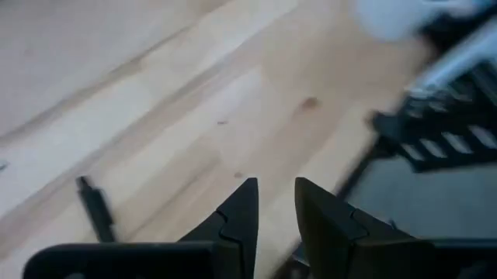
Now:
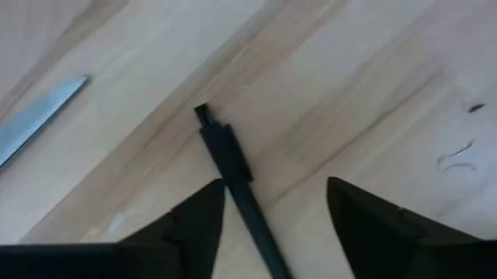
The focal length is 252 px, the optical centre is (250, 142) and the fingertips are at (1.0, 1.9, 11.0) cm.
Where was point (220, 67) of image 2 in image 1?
[98, 157]
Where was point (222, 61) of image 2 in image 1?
[98, 155]
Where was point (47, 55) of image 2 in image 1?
out of view
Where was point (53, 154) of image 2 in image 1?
out of view
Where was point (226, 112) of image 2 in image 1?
[98, 182]
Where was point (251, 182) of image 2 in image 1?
[112, 226]
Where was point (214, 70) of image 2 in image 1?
[95, 158]
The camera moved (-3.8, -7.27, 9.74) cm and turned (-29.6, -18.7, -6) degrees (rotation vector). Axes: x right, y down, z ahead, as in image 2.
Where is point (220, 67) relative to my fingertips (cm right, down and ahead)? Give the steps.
Same point in image 1: (98, 157)
Lens distortion: small
Without the rotation = (98, 157) rotated by (29.6, 18.7, 6) degrees = (191, 12)
Shift in y = 12 − 67 = -55 px
Pixels from centre = 12 − 142 = -130 px
Depth = (focal length × move down − pixels from centre × move ahead) ÷ shift = (252 × (-7.27) − (-130) × 9.74) ÷ (-55) = (-1832.04 − (-1266.2)) ÷ (-55) = -565.84 ÷ (-55) = 10.3 cm
Right of the camera = (x − centre x) × depth ÷ focal length = (220 − 250) × 10.3 ÷ 252 = -1.2 cm
Down from the camera = (y − centre y) × depth ÷ focal length = (67 − 142) × 10.3 ÷ 252 = -3.1 cm
Offset = (right, down, depth) − fingertips = (-1.2, -3.1, 10.3) − (1.0, 1.9, 11.0) = (-2.2, -5.0, -0.7) cm
Between the fingers? no
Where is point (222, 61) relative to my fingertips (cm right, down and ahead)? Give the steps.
Same point in image 1: (98, 155)
Lens distortion: small
Without the rotation = (98, 155) rotated by (29.6, 18.7, 6) degrees = (191, 10)
Shift in y = 10 − 61 = -51 px
Pixels from centre = 10 − 142 = -132 px
Depth = (focal length × move down − pixels from centre × move ahead) ÷ shift = (252 × (-7.27) − (-132) × 9.74) ÷ (-51) = (-1832.04 − (-1285.68)) ÷ (-51) = -546.36 ÷ (-51) = 10.7 cm
Right of the camera = (x − centre x) × depth ÷ focal length = (222 − 250) × 10.7 ÷ 252 = -1.2 cm
Down from the camera = (y − centre y) × depth ÷ focal length = (61 − 142) × 10.7 ÷ 252 = -3.4 cm
Offset = (right, down, depth) − fingertips = (-1.2, -3.4, 10.7) − (1.0, 1.9, 11.0) = (-2.2, -5.3, -0.3) cm
Between the fingers? no
